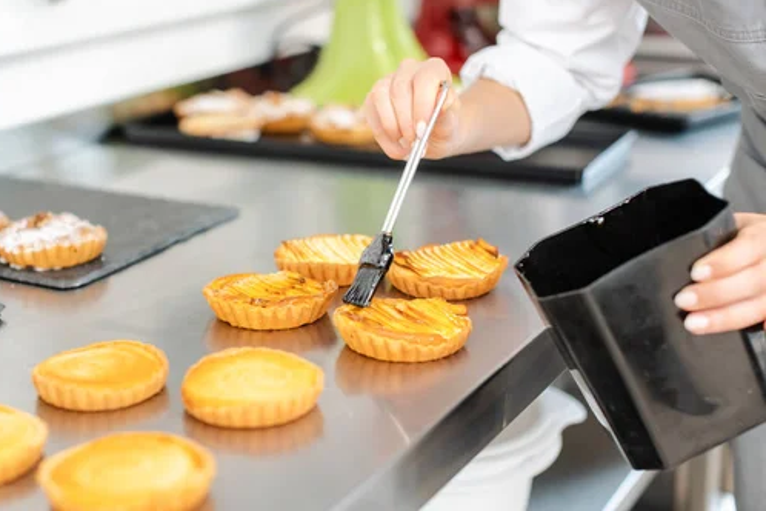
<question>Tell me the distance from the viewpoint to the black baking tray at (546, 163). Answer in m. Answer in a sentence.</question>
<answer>The z-distance from the camera to the black baking tray at (546, 163) is 1.73 meters.</answer>
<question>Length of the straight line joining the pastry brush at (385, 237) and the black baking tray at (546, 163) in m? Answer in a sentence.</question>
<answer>Between the pastry brush at (385, 237) and the black baking tray at (546, 163), the distance is 0.47 meters.</answer>
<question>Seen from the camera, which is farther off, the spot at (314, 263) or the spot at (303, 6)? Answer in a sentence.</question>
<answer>Ranking the spot at (314, 263) and the spot at (303, 6) by depth, the farther comes out as the spot at (303, 6).</answer>
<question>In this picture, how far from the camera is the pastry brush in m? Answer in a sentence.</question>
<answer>Relative to the camera, the pastry brush sits at a depth of 1.31 meters.</answer>
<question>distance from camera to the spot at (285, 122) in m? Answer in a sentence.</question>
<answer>Seen from the camera, the spot at (285, 122) lies at a depth of 1.92 meters.</answer>
